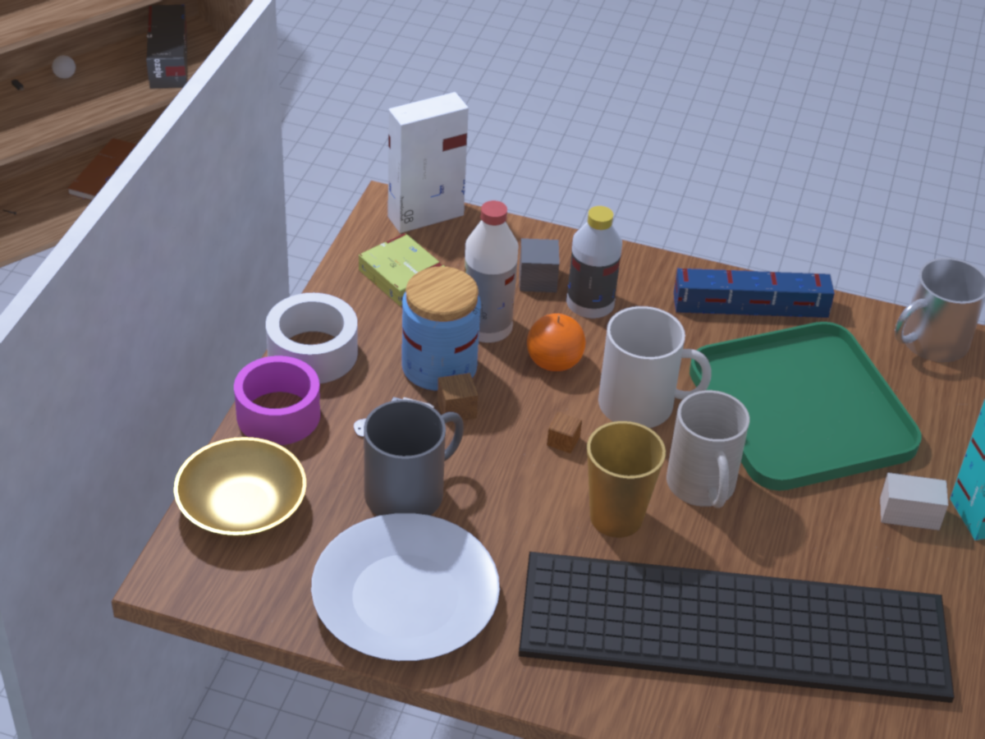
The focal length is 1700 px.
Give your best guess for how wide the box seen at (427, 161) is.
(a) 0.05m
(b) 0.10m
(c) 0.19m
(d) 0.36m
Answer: (b)
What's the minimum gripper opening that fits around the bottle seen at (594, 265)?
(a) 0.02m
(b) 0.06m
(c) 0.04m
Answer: (b)
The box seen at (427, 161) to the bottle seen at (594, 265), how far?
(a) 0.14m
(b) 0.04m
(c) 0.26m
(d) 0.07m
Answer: (c)
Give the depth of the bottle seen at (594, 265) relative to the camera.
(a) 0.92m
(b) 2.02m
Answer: (b)
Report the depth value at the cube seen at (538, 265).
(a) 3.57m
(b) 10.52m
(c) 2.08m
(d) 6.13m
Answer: (c)
